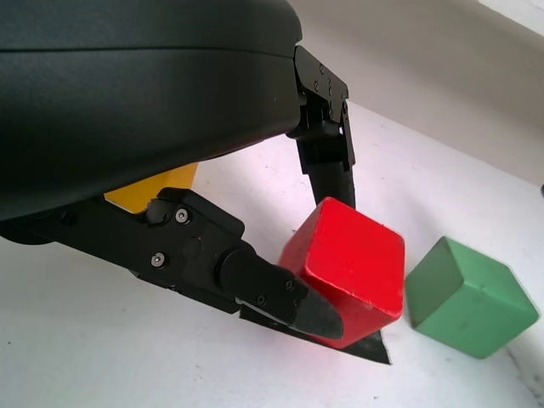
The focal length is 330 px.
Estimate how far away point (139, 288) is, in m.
0.16
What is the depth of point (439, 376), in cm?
19.5
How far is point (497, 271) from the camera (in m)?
0.22
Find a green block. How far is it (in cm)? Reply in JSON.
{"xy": [469, 303], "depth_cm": 19.8}
